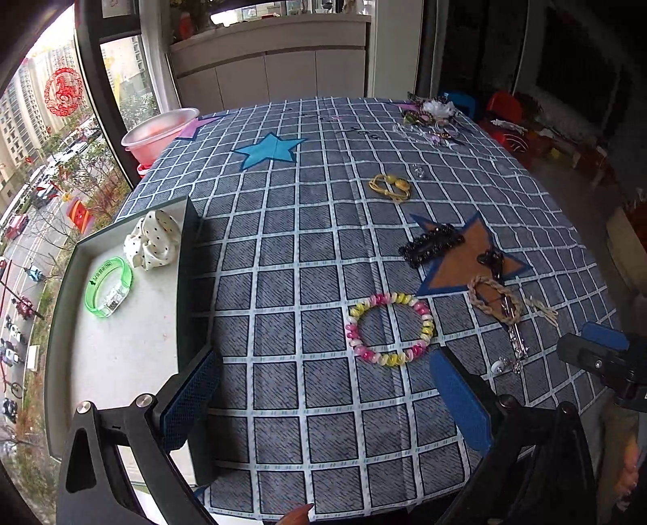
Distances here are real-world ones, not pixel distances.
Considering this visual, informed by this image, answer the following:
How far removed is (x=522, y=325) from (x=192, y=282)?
1.088 ft

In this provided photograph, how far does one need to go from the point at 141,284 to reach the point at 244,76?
1.439 metres

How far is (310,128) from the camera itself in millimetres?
407

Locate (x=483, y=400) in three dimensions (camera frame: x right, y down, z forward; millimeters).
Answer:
(52, 41, 63)

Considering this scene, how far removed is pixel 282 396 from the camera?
0.167m

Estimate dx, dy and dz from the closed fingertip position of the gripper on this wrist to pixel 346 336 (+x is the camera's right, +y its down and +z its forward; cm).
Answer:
(1.6, 1.2, 5.8)

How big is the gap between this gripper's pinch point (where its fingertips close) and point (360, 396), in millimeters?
69

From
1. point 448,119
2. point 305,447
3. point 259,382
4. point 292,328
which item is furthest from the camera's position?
point 448,119

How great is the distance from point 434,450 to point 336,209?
253 mm

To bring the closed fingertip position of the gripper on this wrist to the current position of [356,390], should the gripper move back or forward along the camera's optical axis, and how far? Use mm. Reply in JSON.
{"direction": "forward", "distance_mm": 39}

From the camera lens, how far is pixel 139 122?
2.983ft

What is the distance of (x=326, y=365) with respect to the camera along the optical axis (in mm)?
181

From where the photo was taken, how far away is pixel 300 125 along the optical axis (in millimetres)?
418

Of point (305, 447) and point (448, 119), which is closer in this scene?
point (305, 447)

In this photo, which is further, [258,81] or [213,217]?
[258,81]

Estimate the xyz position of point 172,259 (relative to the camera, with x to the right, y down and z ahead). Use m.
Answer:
(-0.161, -0.018, 0.224)

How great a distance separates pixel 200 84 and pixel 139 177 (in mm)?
647

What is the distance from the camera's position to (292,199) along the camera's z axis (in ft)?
0.938

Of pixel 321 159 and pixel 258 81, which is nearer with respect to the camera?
pixel 321 159

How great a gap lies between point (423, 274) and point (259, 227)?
6.92 inches

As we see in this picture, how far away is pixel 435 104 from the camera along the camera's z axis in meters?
0.411

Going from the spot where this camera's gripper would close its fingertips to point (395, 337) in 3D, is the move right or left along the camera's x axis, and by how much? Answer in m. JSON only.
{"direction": "right", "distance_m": 0.055}

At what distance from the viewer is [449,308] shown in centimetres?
20.4

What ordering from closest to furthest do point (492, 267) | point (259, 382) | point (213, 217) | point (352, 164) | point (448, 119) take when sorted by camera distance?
point (259, 382)
point (492, 267)
point (213, 217)
point (352, 164)
point (448, 119)

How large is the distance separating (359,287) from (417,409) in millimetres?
114

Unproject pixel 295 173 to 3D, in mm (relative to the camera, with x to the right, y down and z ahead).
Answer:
(-42, -139, 315)

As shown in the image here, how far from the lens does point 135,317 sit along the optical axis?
0.195 m
